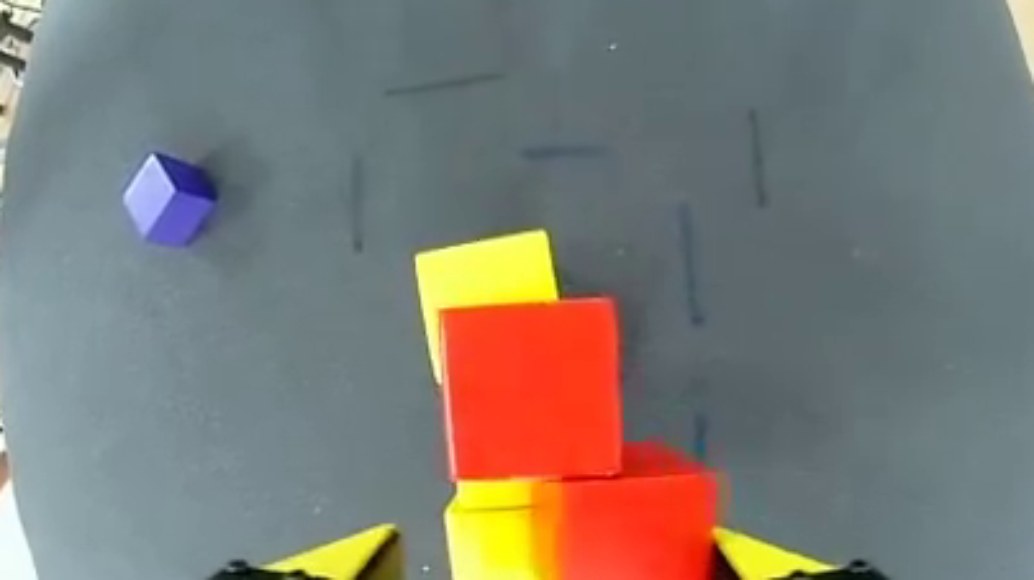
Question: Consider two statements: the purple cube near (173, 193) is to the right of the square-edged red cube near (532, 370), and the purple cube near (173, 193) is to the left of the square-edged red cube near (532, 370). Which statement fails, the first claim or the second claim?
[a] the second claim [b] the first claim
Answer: b

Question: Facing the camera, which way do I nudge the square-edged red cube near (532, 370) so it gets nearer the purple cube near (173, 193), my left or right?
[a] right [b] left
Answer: a

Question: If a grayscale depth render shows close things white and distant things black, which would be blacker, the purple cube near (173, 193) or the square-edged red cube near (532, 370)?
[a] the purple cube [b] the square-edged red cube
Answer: a

